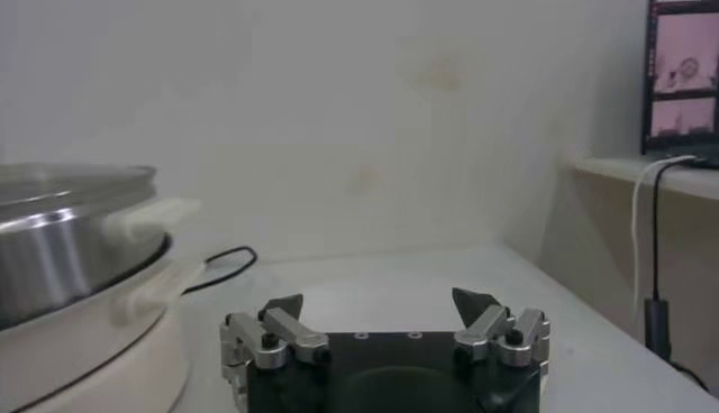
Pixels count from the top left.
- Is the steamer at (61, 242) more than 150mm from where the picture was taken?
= Yes
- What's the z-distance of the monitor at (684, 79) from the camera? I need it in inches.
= 24.2
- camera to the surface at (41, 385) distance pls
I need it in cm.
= 24.4
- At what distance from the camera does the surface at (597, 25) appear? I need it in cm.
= 65.1
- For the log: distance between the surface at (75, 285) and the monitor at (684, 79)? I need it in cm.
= 86.7
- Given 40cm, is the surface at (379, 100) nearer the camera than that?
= No
